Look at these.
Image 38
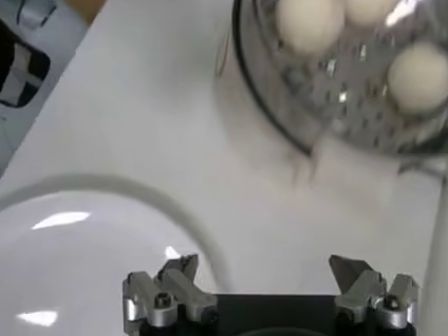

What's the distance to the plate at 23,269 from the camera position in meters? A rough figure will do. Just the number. 0.39
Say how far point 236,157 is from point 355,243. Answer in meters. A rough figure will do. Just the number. 0.22
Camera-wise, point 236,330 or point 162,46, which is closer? point 236,330
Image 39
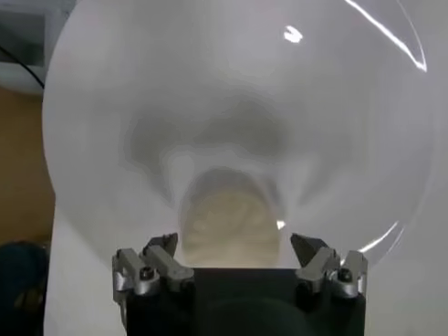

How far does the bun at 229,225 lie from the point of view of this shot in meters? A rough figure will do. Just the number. 0.24
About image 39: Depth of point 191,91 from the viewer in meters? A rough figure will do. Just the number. 0.26
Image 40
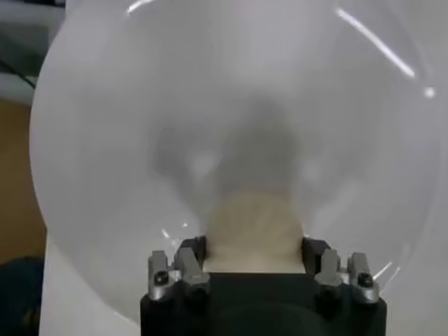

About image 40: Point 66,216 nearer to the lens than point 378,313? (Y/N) N.
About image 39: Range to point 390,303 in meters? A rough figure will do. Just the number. 0.28
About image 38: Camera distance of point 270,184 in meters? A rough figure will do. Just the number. 0.49
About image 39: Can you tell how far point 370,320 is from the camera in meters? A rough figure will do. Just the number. 0.28
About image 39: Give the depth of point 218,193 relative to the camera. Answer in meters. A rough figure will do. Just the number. 0.25
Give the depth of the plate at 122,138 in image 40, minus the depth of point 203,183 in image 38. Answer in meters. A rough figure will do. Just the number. -0.22
